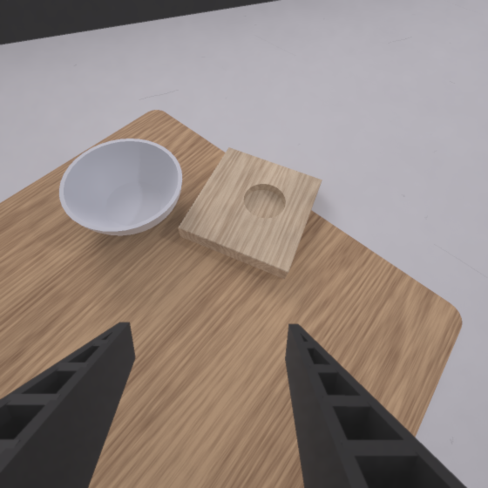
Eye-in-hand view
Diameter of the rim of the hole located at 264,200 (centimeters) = 3.5
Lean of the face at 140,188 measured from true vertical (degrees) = 90
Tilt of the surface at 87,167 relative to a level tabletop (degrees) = 70
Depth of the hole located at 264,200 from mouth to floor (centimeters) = 0.8
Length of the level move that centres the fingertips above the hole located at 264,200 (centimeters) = 12.6
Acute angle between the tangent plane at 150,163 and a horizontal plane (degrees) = 57
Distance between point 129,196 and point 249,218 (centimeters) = 10.7
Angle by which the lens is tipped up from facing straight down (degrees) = 27
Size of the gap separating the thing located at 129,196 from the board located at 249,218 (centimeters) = 1.1
